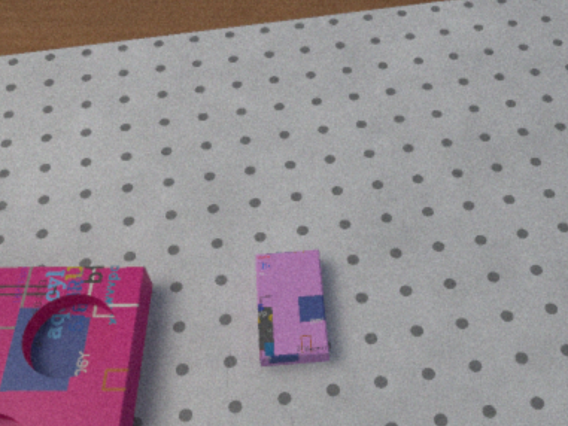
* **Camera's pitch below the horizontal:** 54°
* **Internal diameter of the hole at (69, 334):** 4.2 centimeters
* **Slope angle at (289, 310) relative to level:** 0°
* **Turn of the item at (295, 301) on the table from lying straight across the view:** 87°
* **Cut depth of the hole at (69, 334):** 1.0 centimeters
